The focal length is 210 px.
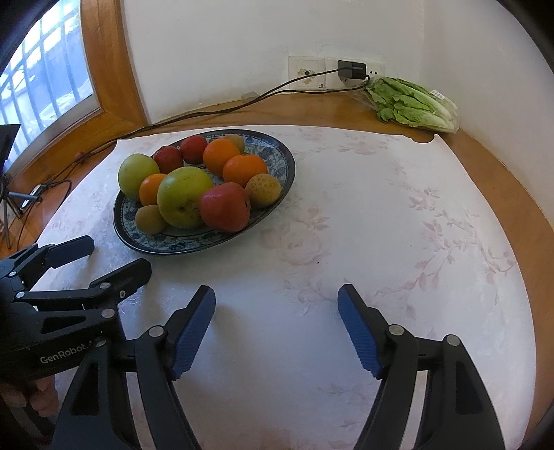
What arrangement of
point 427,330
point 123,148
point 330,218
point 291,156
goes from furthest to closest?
1. point 123,148
2. point 291,156
3. point 330,218
4. point 427,330

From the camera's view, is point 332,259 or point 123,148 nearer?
point 332,259

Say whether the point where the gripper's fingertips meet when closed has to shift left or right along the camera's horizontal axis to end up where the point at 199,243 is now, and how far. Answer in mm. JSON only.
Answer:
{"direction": "left", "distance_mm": 54}

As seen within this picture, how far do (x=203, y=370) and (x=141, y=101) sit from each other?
502 mm

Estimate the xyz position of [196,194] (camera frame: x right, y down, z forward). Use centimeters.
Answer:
(-5.2, -2.5, 13.1)

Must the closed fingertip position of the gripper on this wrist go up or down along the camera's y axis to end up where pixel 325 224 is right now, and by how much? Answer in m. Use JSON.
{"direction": "up", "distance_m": 0.042}

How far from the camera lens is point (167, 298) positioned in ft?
0.411

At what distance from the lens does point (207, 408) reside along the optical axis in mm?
82

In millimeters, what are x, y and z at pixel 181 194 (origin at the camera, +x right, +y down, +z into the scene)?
(-62, -25, 127)

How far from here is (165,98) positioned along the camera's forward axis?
35.0 cm

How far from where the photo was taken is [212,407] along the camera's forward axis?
83mm

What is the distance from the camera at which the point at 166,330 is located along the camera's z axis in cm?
7.1

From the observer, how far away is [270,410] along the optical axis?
8.3 centimetres

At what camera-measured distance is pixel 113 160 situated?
0.881ft

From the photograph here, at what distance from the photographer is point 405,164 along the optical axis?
0.676 ft

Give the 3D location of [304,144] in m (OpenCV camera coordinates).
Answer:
(0.033, -0.105, 0.239)

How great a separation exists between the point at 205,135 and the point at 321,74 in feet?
1.152

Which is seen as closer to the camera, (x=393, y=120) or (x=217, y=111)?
(x=393, y=120)

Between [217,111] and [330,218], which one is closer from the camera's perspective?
[330,218]

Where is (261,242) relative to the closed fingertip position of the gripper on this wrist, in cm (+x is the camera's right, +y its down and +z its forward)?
(-1.2, -2.9, 2.2)

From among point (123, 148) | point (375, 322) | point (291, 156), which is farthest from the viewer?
point (123, 148)

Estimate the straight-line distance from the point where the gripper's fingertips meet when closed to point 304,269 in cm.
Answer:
2.2

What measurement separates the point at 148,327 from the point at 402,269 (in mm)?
176

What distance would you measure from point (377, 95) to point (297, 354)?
0.429 m

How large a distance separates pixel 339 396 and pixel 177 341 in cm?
8.6

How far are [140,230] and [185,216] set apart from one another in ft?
0.194

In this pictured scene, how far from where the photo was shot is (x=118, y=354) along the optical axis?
0.187ft
